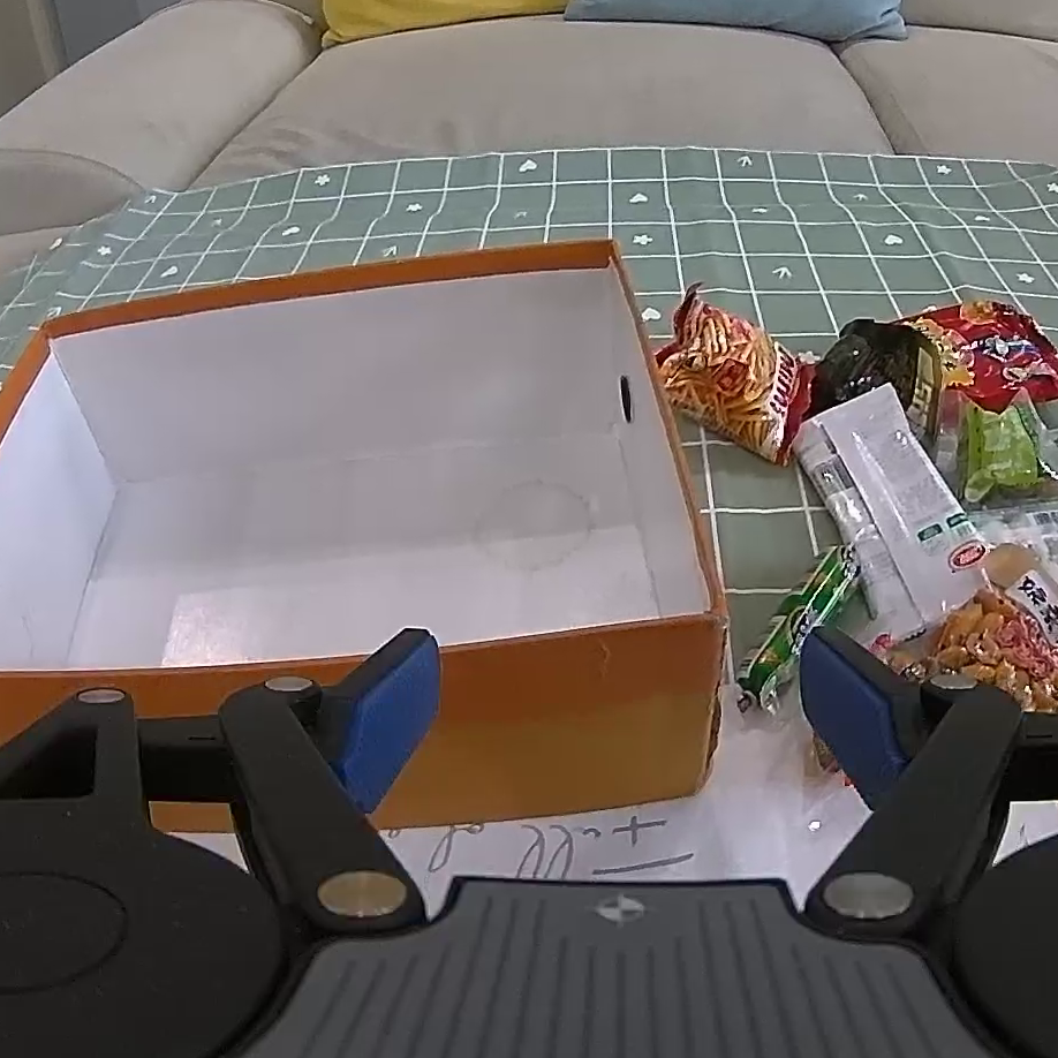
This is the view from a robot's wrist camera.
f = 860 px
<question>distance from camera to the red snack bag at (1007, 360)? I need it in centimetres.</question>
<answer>about 46.3 centimetres</answer>
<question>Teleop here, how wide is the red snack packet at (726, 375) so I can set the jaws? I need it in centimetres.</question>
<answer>about 8.1 centimetres</answer>
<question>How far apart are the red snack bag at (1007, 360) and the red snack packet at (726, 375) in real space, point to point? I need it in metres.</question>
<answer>about 0.173 metres</answer>
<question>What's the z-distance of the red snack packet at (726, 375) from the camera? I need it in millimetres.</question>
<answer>about 436 millimetres</answer>
